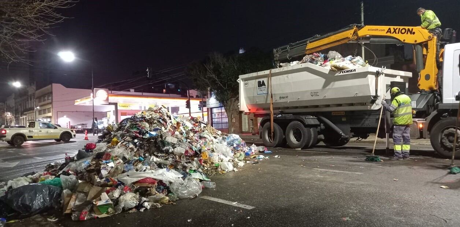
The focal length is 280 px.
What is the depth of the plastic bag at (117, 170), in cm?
448.4
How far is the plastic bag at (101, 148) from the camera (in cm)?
617.6
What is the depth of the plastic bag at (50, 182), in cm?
432.8
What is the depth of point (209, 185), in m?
4.863
